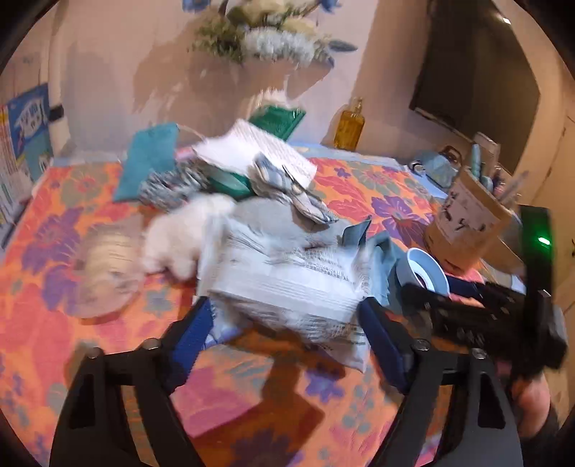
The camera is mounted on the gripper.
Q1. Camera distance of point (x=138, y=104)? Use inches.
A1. 11.5 in.

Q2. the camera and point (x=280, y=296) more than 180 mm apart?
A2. No.

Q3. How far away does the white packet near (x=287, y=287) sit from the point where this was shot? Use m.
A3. 0.113 m.

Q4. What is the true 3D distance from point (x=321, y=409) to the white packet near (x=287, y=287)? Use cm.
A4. 9.4 cm.

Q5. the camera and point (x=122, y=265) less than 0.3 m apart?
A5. Yes.

